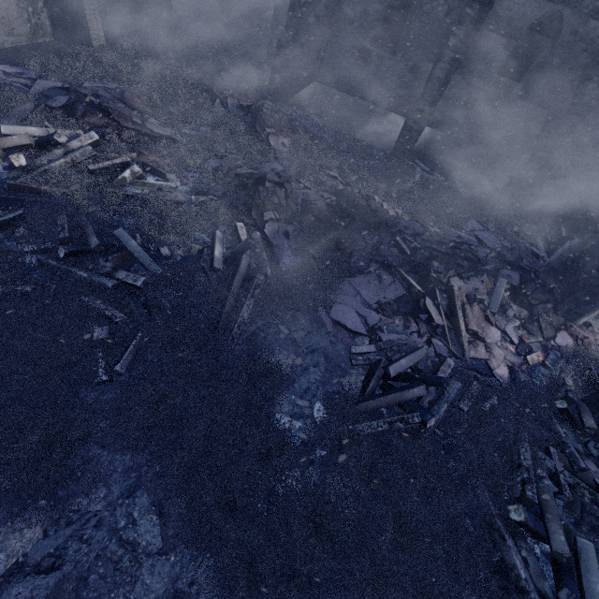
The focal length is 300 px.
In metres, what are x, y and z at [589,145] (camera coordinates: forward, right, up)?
(10.63, 10.28, 5.47)

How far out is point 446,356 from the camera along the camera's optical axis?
6.25 m

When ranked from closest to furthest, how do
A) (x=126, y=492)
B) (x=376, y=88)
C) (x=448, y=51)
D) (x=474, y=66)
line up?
1. (x=126, y=492)
2. (x=448, y=51)
3. (x=474, y=66)
4. (x=376, y=88)

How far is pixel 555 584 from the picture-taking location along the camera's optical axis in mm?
4039

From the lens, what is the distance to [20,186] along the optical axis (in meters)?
5.51

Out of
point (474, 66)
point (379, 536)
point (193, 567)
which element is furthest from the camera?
point (474, 66)

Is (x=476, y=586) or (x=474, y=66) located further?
(x=474, y=66)

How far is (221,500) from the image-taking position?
380 cm

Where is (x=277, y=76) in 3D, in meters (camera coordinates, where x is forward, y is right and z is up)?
(10.80, -0.79, 8.05)

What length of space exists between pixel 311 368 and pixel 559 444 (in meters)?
4.85

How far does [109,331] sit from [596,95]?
560 inches

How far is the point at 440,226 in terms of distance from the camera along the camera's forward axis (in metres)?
9.62

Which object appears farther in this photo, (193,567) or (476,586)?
(476,586)

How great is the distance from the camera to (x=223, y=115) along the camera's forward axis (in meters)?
9.78

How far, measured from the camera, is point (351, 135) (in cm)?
1155

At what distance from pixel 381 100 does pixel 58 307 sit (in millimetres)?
12380

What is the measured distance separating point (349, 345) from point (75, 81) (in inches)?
409

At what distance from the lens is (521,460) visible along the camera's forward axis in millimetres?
5043

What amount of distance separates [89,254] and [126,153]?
3.62 metres

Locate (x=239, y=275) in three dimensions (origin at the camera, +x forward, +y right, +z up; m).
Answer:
(5.70, -1.15, 0.45)

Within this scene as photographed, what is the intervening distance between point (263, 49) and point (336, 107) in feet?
26.6

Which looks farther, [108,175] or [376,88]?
[376,88]

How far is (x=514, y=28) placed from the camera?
9.19 meters
